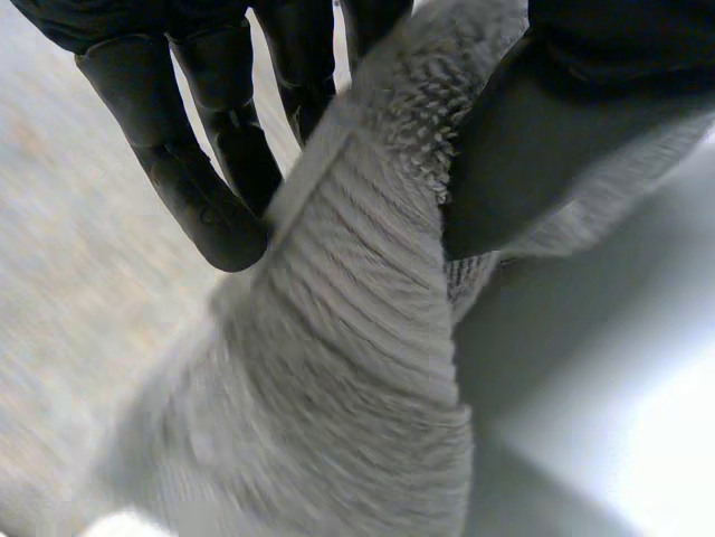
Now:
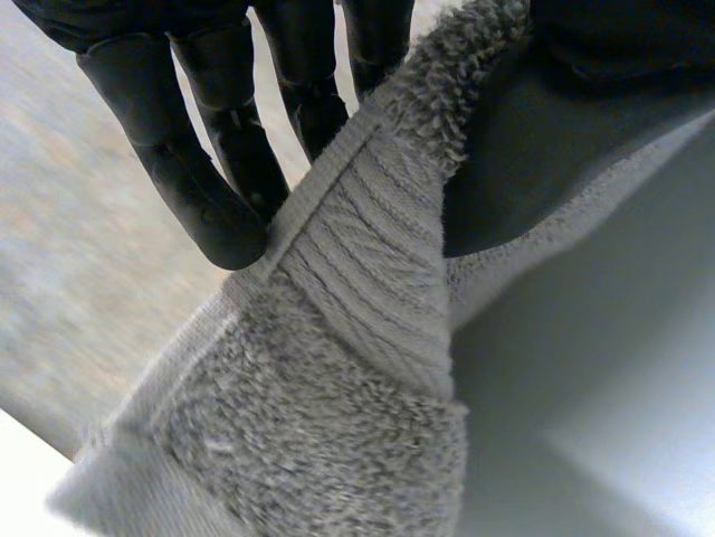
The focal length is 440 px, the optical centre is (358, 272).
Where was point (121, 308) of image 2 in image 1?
[19, 320]
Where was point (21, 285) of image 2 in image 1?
out of view
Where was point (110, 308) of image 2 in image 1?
[6, 319]
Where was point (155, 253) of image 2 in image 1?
[65, 264]
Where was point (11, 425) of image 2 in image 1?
out of view
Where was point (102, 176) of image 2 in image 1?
[10, 177]
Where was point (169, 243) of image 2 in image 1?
[81, 255]
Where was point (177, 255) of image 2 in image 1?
[89, 269]
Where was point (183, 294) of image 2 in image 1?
[92, 310]
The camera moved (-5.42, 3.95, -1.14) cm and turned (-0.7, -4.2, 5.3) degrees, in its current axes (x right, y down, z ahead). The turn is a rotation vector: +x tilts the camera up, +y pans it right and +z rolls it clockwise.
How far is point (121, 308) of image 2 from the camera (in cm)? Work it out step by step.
Same point in image 1: (19, 320)
Lens distortion: small
Corrected for the turn = (19, 320) rotated by (0.7, 4.2, -5.3) degrees = (73, 340)
Shift in x = 73 - 121 = -48 px
Pixels from centre = 73 - 358 = -285 px
Depth = (focal length × move right - pixels from centre × move ahead) / shift = (440 × (-5.42) - (-285) × (-1.14)) / (-48) = (-2384.8 - 324.9) / (-48) = -2709.7 / (-48) = 56.5 cm
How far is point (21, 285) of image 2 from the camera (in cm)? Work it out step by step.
Same point in image 1: out of view, so can't triangulate
Depth by eye ≈ 52.6 cm
